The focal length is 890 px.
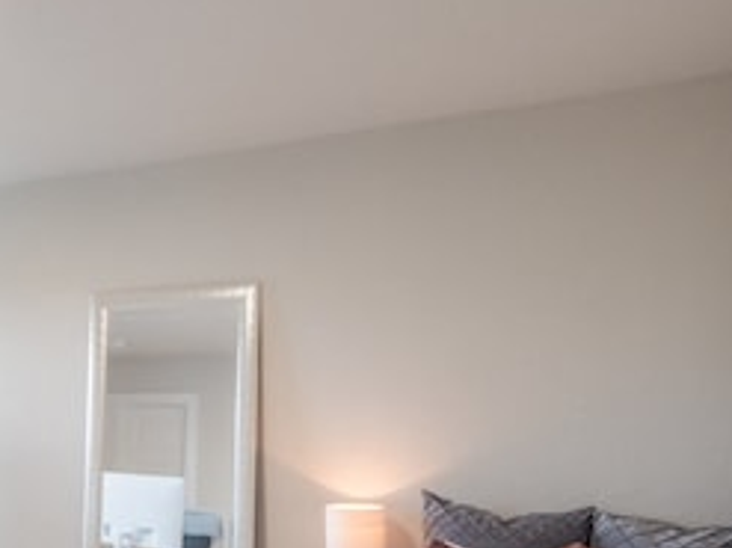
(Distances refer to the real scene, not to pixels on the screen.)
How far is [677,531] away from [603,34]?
1.55 metres

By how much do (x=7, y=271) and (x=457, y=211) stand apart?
2127 mm

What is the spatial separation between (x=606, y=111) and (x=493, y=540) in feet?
5.17

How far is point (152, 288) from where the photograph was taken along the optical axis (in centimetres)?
389

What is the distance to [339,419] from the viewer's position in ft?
11.9

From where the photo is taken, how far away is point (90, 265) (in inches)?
157

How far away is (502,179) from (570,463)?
1.07 meters

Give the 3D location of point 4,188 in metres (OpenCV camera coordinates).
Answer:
(-1.78, -0.44, 4.16)

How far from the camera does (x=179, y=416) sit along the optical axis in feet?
12.4

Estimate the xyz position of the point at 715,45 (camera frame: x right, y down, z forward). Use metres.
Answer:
(1.01, -0.69, 3.15)

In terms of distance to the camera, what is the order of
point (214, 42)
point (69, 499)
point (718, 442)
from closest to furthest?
1. point (214, 42)
2. point (718, 442)
3. point (69, 499)

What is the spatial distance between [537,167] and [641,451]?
3.52 feet

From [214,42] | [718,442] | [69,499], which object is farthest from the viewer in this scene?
[69,499]

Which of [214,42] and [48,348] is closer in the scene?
[214,42]

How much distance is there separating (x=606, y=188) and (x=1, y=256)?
8.75ft

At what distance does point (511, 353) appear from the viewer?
138 inches

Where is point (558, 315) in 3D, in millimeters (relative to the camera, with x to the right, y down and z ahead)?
(652, 161, 3487)

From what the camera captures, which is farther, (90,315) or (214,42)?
(90,315)

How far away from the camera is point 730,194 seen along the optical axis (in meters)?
3.39

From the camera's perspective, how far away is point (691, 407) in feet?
10.9

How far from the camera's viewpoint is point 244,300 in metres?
3.76

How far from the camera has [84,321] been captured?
3.97 metres

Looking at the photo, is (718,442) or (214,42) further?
(718,442)
